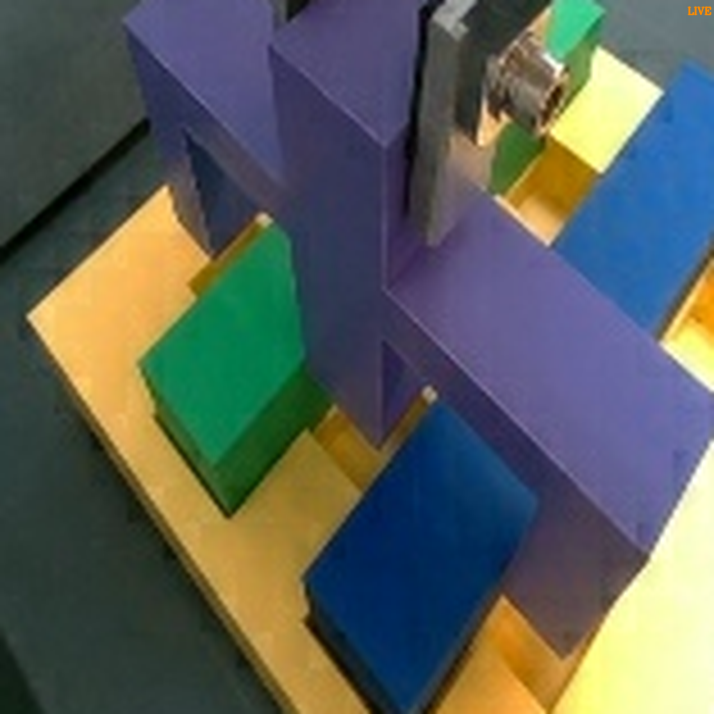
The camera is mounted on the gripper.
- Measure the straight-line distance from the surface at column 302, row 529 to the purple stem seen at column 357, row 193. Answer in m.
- 0.107 m
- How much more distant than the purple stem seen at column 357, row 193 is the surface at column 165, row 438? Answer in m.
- 0.097 m
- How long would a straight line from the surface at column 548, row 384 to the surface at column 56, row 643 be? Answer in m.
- 0.203 m
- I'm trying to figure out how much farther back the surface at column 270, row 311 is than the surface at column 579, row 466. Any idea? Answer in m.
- 0.081 m
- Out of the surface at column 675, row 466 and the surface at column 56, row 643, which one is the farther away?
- The surface at column 56, row 643
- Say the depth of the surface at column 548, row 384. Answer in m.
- 0.143 m
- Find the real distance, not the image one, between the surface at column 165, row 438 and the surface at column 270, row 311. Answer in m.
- 0.050 m
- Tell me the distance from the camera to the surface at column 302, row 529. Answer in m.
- 0.222 m
